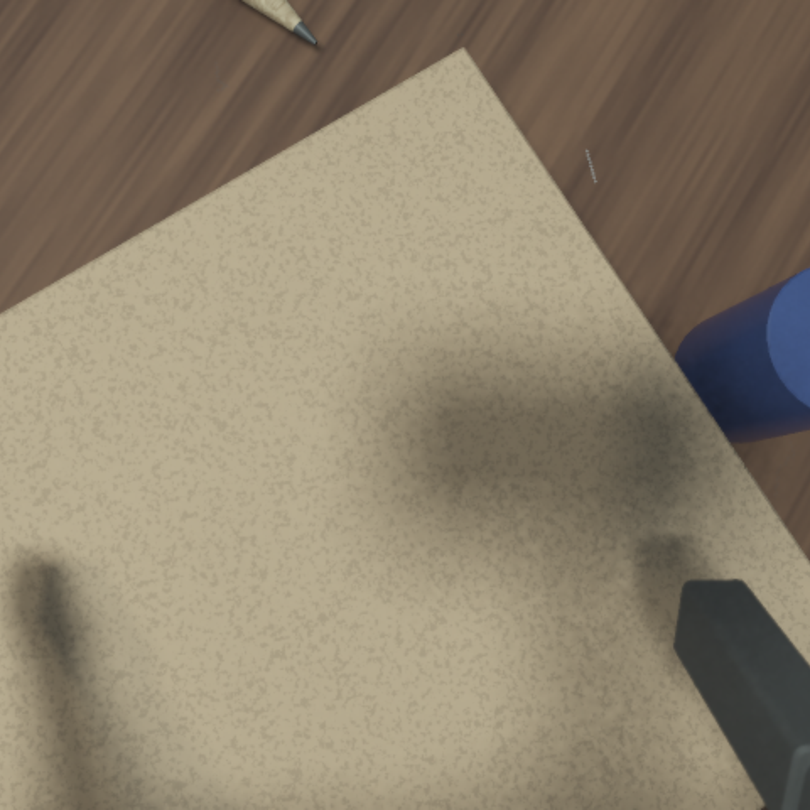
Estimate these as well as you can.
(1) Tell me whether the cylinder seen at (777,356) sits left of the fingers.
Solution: No.
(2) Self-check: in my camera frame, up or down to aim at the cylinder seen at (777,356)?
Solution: up
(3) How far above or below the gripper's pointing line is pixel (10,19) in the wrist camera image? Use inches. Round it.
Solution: 3 up
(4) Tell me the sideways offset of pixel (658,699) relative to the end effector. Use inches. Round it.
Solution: 3 to the right
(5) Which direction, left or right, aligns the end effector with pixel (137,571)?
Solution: left
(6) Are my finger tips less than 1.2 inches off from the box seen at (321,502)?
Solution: No.
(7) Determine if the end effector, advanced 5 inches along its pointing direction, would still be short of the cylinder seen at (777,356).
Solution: No.
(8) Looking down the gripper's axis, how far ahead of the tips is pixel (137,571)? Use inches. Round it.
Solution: 2
